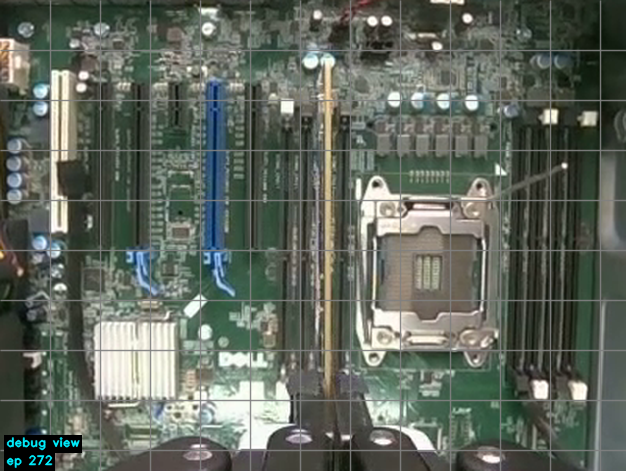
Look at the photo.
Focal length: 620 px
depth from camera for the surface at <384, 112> 33.5 cm or so.
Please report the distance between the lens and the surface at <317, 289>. Approximately 34.1 cm.
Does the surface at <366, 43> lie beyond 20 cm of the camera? yes
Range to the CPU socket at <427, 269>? About 34.0 cm from the camera.
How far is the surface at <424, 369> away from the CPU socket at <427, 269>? Roughly 5.6 cm in a straight line.
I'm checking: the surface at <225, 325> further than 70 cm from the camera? no
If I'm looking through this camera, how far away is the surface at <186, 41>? The camera is 33.0 cm from the surface at <186, 41>.
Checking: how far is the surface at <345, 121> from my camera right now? Close to 32.7 cm.
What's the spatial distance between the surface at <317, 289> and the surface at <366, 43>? Just about 13.5 cm.
